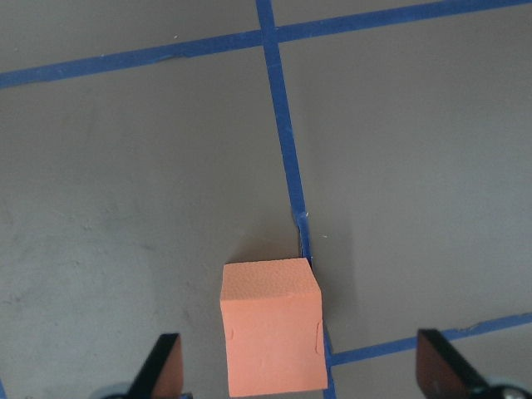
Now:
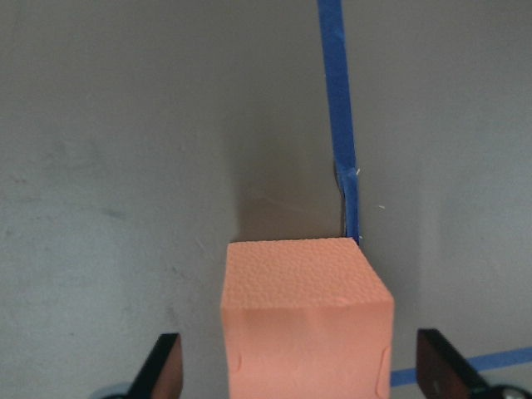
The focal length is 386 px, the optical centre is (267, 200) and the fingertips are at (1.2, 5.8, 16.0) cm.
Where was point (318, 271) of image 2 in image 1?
[280, 278]
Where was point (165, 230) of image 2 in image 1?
[181, 257]
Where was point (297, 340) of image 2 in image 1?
[266, 319]
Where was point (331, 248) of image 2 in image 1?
[291, 264]
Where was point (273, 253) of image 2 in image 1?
[253, 269]
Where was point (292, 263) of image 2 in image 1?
[264, 275]
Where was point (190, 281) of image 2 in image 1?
[199, 291]
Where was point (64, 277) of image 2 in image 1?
[114, 291]
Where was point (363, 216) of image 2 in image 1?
[313, 243]
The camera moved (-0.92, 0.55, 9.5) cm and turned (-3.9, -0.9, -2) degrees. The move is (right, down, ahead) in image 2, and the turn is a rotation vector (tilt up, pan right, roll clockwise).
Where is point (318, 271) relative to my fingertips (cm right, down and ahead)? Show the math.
In image 1: (280, 278)
Lens distortion: small
Without the rotation = (280, 278) rotated by (3.9, 0.9, 2) degrees = (284, 252)
Parallax in x = 284 - 318 = -34 px
Pixels from centre = 284 - 267 = 17 px
Depth = (focal length * move right - pixels from centre * move ahead) / parallax = (386 * (-0.92) - 17 * 9.5) / (-34) = (-355.12 - 161.5) / (-34) = -516.62 / (-34) = 15.2 cm
Right of the camera = (x - centre x) * depth / focal length = (318 - 267) * 15.2 / 386 = 2.0 cm
Down from the camera = (y - centre y) * depth / focal length = (271 - 200) * 15.2 / 386 = 2.8 cm
From the fingertips = (right, down, depth) - fingertips = (2.0, 2.8, 15.2) - (1.2, 5.8, 16.0) = (0.8, -3.0, -0.8) cm
Between the fingers? no
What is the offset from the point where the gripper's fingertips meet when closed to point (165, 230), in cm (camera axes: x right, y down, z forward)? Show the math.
In image 1: (181, 257)
Lens distortion: small, but the shift is too small to rely on once the turn is undone
Estimated depth ~ 17.9 cm
Right of the camera = (x - centre x) * depth / focal length = (165 - 267) * 17.9 / 386 = -4.7 cm
Down from the camera = (y - centre y) * depth / focal length = (230 - 200) * 17.9 / 386 = 1.4 cm
From the fingertips = (right, down, depth) - fingertips = (-4.7, 1.4, 17.9) - (1.2, 5.8, 16.0) = (-5.9, -4.4, 1.9) cm
Between the fingers? no
